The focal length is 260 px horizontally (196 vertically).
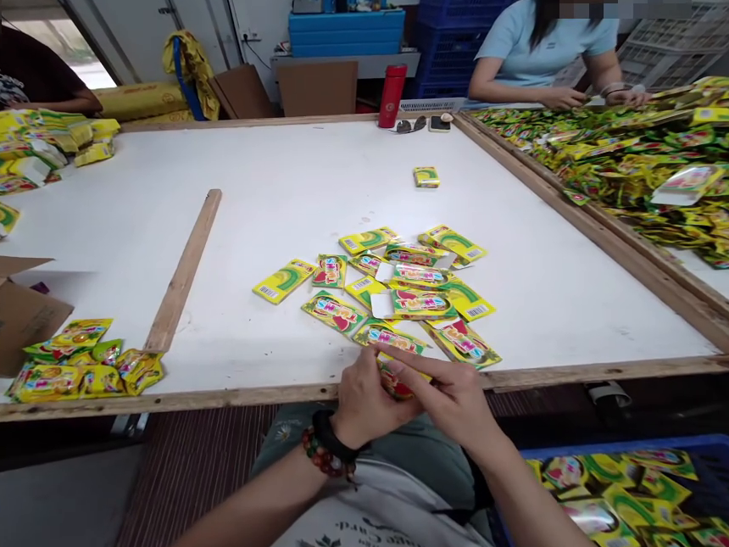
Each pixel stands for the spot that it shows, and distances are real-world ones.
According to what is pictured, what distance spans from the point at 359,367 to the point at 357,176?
66.7 centimetres

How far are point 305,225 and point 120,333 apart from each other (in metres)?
0.426

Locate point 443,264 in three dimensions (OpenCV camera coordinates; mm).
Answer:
(137, -23, 503)

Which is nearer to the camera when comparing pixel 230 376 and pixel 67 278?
pixel 230 376

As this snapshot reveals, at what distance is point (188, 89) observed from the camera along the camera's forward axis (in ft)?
4.647

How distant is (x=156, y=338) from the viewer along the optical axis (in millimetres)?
358

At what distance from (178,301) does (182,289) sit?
0.033 meters

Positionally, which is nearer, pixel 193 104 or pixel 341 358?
pixel 341 358

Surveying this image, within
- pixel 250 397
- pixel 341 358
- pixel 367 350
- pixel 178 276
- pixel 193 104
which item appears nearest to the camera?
pixel 367 350

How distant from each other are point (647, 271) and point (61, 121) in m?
1.420

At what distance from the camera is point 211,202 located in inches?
22.83

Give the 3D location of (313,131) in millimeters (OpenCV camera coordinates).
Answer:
(-182, -673, 892)

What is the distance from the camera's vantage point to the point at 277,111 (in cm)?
209.2

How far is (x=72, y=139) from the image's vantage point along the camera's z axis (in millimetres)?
582

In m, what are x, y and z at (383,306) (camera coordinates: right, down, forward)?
(0.025, 0.066, 0.414)

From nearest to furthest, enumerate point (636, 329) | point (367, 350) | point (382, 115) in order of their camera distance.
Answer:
1. point (367, 350)
2. point (636, 329)
3. point (382, 115)

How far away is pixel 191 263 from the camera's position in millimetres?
465

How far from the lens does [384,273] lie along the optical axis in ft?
1.549

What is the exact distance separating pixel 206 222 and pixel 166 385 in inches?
16.08

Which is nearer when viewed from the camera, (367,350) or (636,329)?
(367,350)

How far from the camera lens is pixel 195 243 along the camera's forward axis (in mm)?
490

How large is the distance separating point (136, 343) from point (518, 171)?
1006 mm

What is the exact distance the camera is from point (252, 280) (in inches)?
18.21
